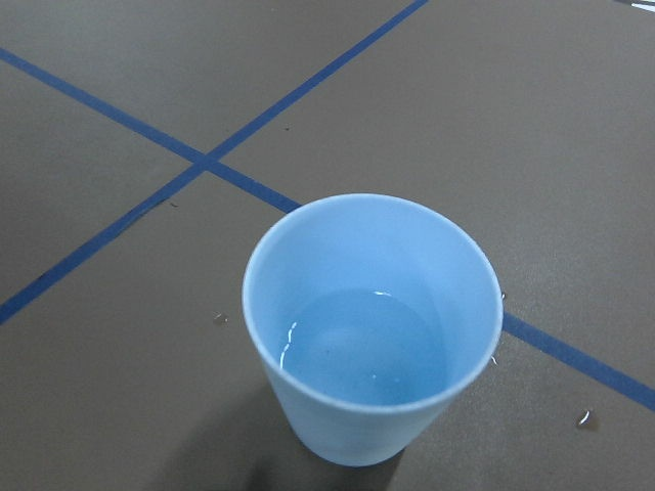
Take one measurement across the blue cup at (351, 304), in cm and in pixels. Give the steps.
Actual span ~ 7.3 cm
Endpoints: (273, 227), (449, 402)
Span in pixels = sqrt((449 - 273)**2 + (402 - 227)**2) = 248 px
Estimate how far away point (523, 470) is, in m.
0.184
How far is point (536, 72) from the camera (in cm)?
37.2
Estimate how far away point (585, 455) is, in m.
0.188
